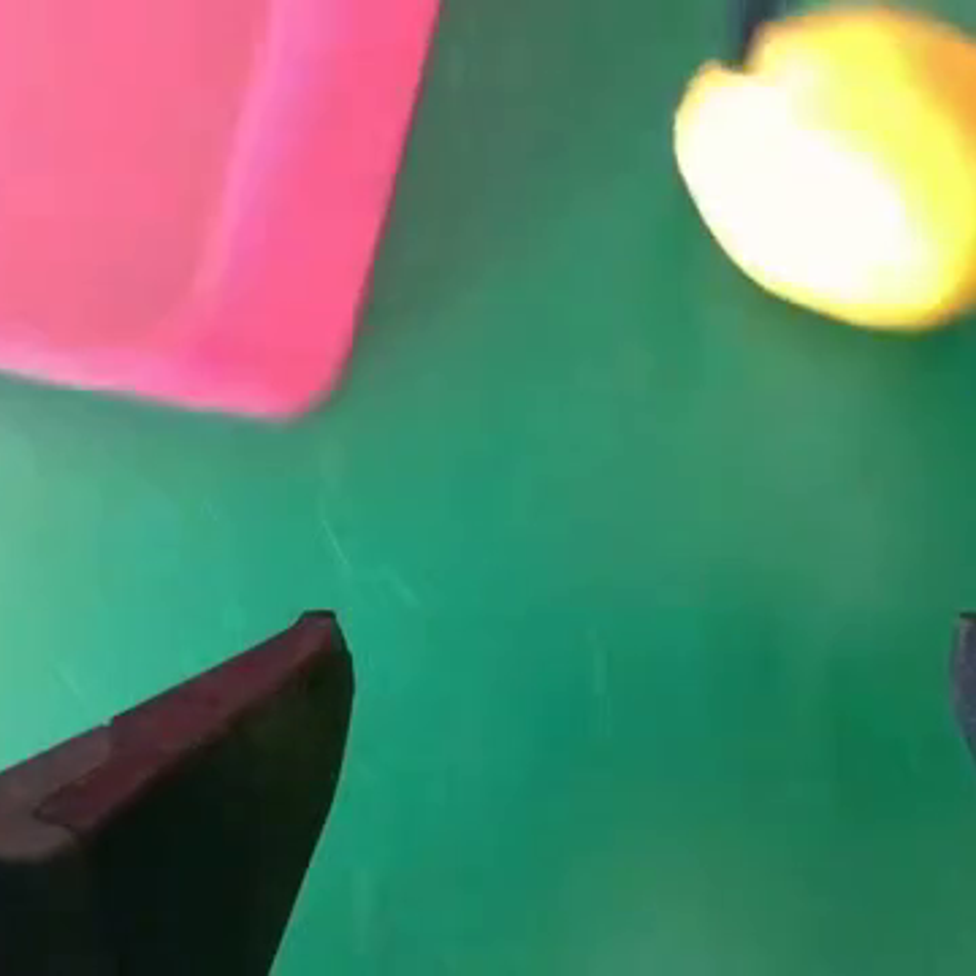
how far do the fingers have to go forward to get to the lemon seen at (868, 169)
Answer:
5.2 centimetres.
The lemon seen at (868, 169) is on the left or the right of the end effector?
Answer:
Right.
